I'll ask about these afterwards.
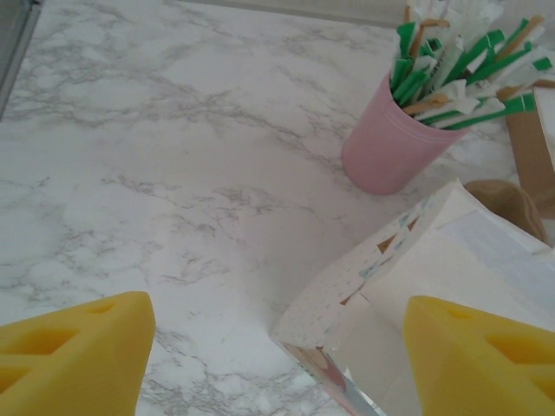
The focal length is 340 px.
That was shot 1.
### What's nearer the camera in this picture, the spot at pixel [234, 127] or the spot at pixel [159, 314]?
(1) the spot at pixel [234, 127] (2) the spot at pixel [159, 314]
2

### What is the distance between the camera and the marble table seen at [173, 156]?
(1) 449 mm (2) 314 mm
1

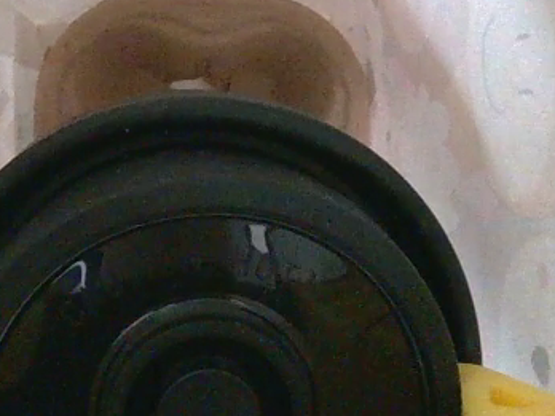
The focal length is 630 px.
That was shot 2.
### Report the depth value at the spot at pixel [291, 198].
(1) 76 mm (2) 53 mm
1

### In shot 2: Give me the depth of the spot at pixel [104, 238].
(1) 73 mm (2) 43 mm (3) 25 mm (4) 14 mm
1

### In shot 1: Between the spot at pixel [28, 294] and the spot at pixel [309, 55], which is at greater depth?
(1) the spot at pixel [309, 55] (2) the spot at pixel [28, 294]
1

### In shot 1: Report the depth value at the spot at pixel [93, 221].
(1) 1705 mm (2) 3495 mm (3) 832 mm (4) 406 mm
4

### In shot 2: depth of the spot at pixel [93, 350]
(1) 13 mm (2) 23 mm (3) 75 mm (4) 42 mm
3

